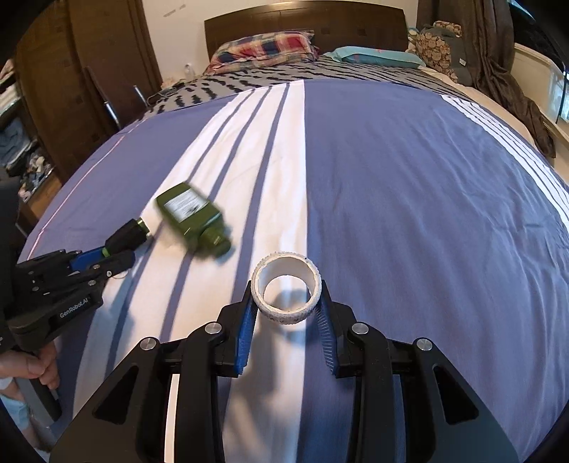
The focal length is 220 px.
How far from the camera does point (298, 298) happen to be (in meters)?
0.136

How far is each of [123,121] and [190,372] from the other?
1648mm

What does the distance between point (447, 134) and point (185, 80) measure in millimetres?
1935

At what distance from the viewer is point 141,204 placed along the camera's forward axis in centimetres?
24.4

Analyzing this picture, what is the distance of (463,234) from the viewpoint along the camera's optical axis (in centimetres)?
14.4

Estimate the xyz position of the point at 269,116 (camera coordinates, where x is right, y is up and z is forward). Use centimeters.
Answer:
(-2.6, 21.4, 35.8)

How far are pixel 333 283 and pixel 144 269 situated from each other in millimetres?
164

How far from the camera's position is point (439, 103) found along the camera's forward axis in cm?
40.9

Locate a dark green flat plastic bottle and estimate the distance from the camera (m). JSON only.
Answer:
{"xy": [192, 217], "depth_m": 0.163}

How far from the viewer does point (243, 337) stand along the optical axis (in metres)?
0.076

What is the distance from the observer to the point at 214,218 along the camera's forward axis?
0.166 m

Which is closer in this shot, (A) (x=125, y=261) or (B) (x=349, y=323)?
(B) (x=349, y=323)

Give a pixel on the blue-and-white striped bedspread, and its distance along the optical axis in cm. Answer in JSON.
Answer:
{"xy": [391, 196], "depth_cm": 18.4}

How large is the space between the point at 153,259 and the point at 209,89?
90.1 cm

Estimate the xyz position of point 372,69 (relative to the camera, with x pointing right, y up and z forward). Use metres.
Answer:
(0.414, 0.770, 0.746)

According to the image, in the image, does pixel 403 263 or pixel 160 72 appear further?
pixel 160 72

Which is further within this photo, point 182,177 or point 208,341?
point 182,177

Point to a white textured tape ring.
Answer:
(286, 292)

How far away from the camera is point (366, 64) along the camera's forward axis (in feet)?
2.812

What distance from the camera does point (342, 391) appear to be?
0.094 meters
